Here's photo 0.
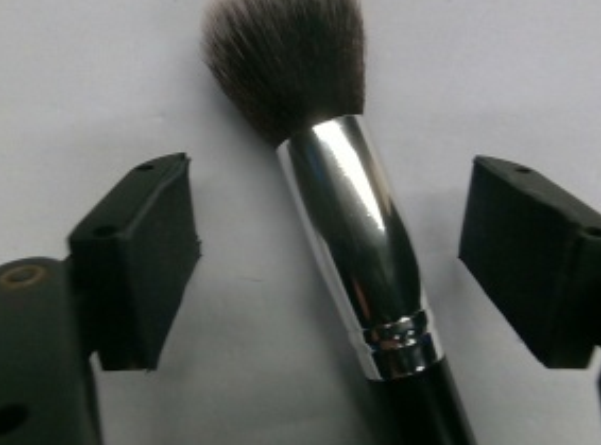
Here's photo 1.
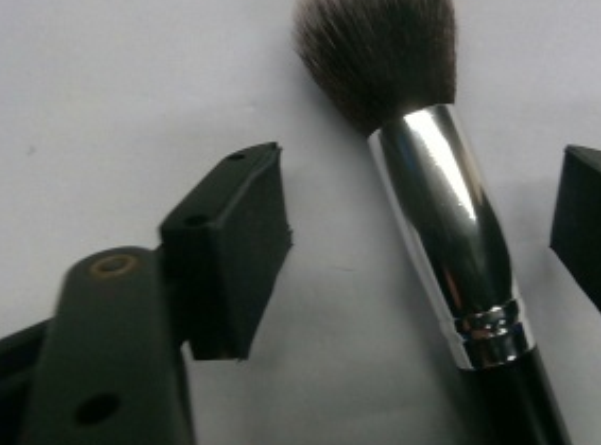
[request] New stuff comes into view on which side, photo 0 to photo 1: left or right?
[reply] Left
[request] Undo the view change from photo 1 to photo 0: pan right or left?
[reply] Left
